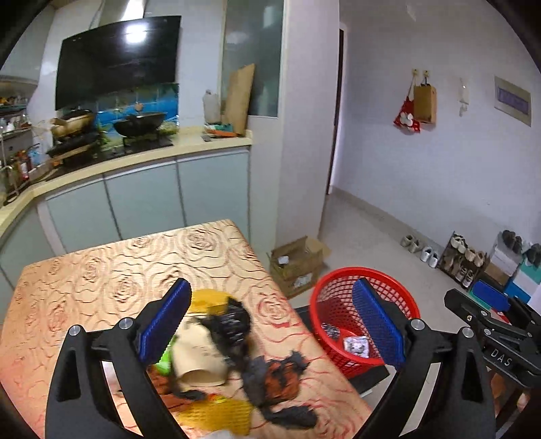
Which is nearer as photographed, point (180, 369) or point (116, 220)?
point (180, 369)

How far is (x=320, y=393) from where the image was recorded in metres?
0.179

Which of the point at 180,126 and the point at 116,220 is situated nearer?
the point at 116,220

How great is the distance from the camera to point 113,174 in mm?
712

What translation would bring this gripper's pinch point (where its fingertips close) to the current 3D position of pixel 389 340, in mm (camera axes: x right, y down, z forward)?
(49, 12, -66)

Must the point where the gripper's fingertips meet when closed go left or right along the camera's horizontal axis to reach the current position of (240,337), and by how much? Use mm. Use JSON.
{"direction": "left", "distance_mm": 27}

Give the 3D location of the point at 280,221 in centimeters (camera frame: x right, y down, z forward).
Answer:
(4.9, -1.6, 102.5)

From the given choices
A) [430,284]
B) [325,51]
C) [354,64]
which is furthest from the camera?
[354,64]

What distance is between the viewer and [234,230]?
467 mm

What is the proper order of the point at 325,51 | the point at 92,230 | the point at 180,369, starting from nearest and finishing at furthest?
1. the point at 180,369
2. the point at 325,51
3. the point at 92,230

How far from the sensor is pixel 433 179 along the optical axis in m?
1.358

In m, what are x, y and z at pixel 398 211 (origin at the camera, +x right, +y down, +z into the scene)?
(1.260, -0.129, 1.770)

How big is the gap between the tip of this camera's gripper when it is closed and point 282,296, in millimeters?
200

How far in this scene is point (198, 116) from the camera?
127.5 centimetres

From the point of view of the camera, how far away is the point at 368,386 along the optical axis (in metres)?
0.310

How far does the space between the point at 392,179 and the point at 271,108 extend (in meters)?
1.501

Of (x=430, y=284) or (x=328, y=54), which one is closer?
(x=328, y=54)

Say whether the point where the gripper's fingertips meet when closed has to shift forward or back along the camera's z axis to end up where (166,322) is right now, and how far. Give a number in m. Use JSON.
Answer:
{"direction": "back", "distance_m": 0.054}

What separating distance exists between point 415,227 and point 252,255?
1884 millimetres

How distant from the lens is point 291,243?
3.748ft

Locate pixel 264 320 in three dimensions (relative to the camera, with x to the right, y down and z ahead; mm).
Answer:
(-7, 135, 273)

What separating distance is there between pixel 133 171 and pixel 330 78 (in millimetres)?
985

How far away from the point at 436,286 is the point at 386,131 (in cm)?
143.2

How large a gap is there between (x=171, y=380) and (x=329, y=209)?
2077 mm

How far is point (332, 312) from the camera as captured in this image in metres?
0.416

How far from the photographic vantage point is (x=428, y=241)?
1518 millimetres

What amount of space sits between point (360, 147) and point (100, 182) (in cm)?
220.6
